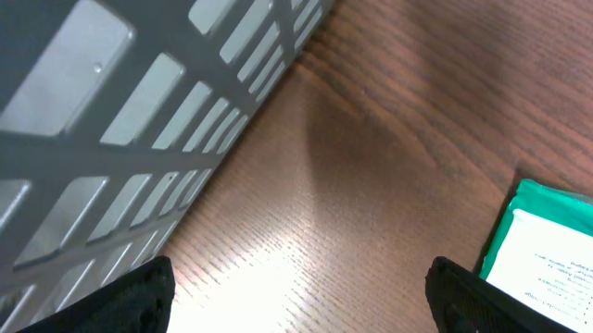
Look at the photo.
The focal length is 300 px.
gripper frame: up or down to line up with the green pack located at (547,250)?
down
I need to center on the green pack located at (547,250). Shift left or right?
right
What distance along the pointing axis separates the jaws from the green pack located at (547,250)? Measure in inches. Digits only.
2.8
